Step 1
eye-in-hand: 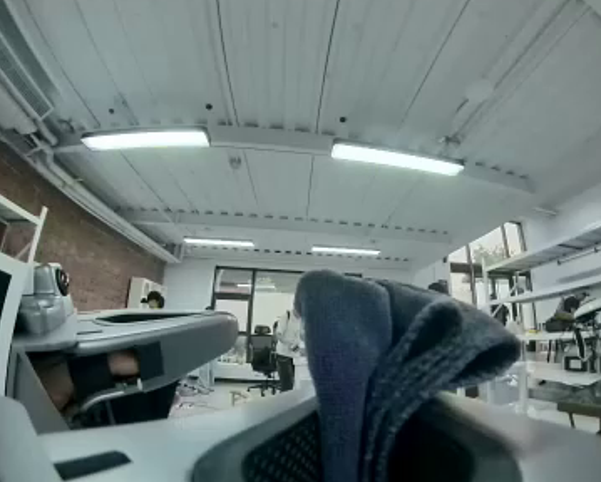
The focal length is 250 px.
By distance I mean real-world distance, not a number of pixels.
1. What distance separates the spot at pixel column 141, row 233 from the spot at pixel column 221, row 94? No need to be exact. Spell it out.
three hundred twenty-eight centimetres
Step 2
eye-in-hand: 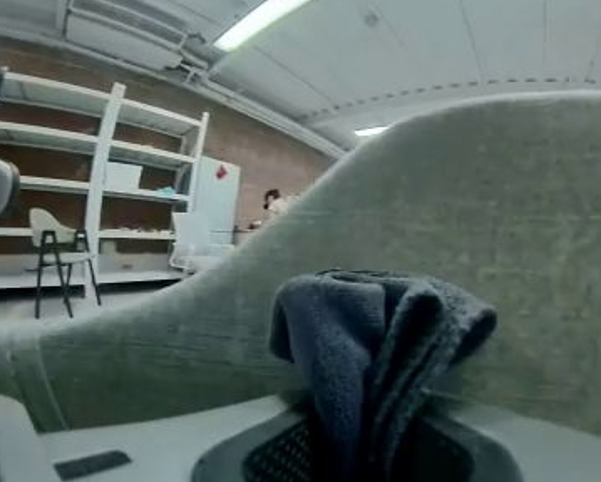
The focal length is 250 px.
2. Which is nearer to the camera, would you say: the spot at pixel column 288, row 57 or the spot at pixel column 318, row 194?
the spot at pixel column 318, row 194
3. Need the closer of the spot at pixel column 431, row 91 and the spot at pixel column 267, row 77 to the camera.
the spot at pixel column 431, row 91
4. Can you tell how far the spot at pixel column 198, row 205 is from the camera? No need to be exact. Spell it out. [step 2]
two hundred ninety-nine centimetres
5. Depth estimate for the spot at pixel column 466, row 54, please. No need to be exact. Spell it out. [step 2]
two hundred two centimetres
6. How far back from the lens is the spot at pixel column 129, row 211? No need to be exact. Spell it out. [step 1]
four hundred nineteen centimetres
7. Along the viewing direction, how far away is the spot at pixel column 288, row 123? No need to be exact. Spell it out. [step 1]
two hundred twenty-four centimetres
